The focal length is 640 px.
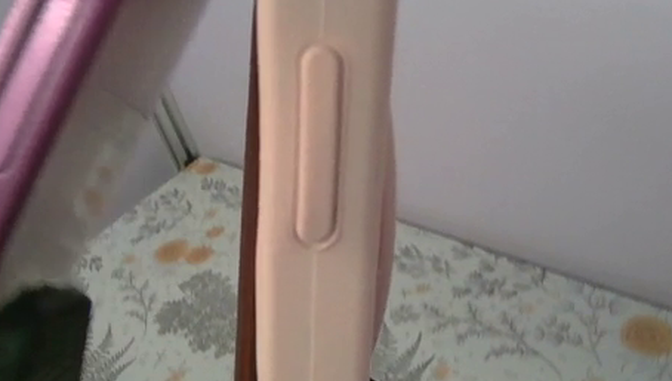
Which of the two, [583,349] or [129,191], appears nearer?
[583,349]

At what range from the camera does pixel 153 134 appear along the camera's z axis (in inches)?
35.03

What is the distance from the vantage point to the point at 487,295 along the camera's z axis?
0.562m

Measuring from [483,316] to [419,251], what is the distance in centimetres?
10.7

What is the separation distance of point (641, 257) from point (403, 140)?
0.752 feet

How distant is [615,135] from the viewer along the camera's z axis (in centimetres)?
45.1

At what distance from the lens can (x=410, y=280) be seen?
600mm

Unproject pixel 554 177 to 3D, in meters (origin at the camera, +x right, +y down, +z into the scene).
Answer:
(0.176, -0.010, 0.511)

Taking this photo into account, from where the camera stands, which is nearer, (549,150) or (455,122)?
(549,150)

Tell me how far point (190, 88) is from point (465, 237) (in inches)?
16.08

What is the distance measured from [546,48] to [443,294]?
0.239 meters

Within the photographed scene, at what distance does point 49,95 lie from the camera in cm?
6.8

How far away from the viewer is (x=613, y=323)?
0.508 metres

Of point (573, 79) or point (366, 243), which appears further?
point (573, 79)

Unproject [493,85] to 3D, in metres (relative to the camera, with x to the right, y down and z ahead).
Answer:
(0.122, -0.081, 0.495)

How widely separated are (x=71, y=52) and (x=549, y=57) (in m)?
0.427

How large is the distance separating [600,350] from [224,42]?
1.601ft

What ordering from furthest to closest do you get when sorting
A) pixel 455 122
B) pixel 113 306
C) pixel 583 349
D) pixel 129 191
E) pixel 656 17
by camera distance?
1. pixel 129 191
2. pixel 113 306
3. pixel 455 122
4. pixel 583 349
5. pixel 656 17

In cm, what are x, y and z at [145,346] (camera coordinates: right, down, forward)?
(-18.6, 15.2, 61.5)

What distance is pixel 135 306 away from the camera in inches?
26.25

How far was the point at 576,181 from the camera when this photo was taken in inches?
19.70

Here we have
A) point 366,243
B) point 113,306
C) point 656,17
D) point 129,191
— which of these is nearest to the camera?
point 366,243

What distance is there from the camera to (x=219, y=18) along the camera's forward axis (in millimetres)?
687
